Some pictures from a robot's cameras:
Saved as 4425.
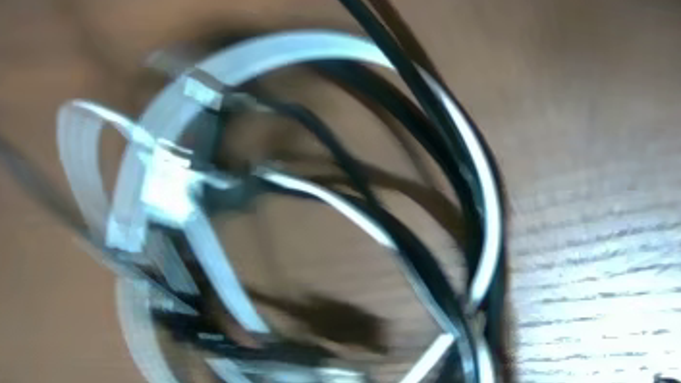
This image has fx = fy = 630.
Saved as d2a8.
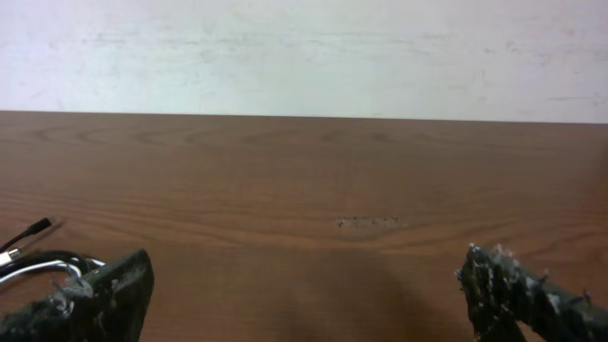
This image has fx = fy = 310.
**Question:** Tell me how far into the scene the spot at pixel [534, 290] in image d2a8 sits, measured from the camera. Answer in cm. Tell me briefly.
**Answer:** 6.7cm.

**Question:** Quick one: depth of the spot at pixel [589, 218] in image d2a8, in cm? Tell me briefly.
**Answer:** It's roughly 35.8cm from the lens.

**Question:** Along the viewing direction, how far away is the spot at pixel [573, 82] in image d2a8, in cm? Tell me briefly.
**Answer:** Its depth is about 54.8cm.

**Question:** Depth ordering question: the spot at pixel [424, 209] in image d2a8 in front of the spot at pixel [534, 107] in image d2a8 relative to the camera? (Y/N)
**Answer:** Y

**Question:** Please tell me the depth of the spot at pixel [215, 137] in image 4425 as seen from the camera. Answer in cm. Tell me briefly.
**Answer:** Its depth is about 21.4cm.

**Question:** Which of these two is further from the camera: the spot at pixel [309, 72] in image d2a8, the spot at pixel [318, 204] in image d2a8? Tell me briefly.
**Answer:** That's the spot at pixel [309, 72] in image d2a8.

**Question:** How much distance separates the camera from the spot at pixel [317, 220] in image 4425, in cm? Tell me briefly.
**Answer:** 20.2cm or so.

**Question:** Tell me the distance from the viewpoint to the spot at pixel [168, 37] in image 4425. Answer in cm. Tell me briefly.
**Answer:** About 21.7cm from the camera.

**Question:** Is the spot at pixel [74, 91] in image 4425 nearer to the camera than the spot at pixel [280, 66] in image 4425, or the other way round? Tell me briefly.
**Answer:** Pretty sure it's the spot at pixel [280, 66] in image 4425.

